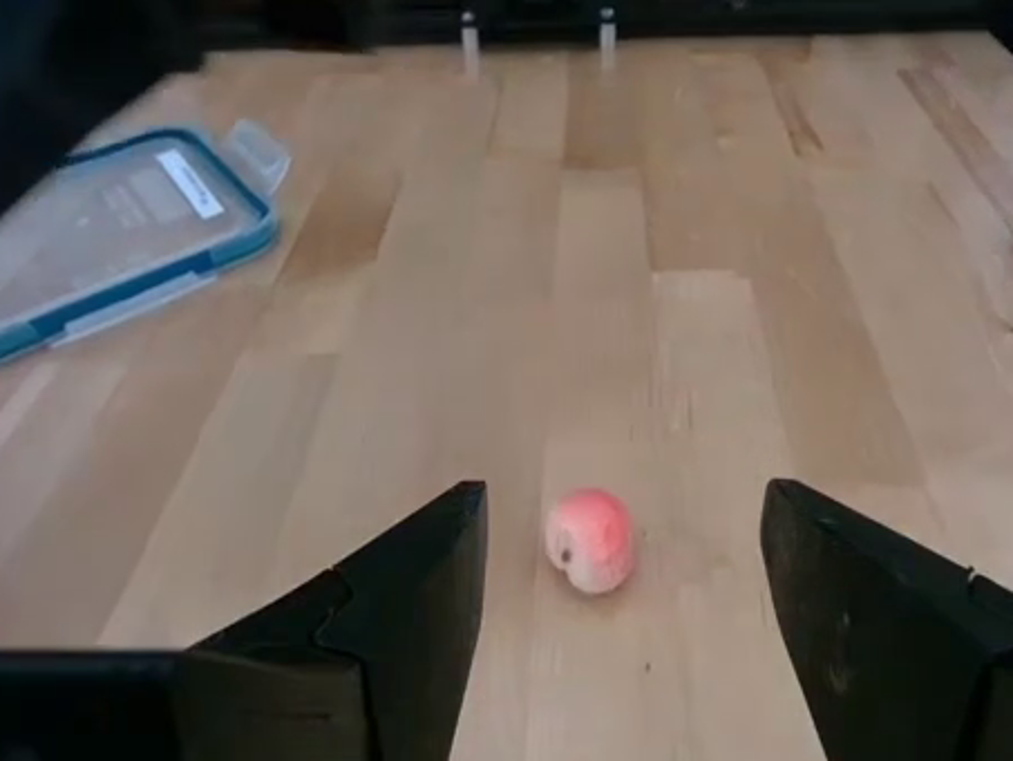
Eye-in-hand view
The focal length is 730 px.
Determine whether the small pink fruit is narrower than 0.5 inches. Format: JSON

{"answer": false}

Tell me the distance from the viewpoint to the small pink fruit. (in inches) Format: JSON

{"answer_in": 9}

Using depth, how far is the flat blue-rimmed lid at (88, 240) from the small pink fruit at (593, 538) in inches? Format: JSON

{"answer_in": 13}

What depth does the camera see the flat blue-rimmed lid at in inches? Format: JSON

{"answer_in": 15}

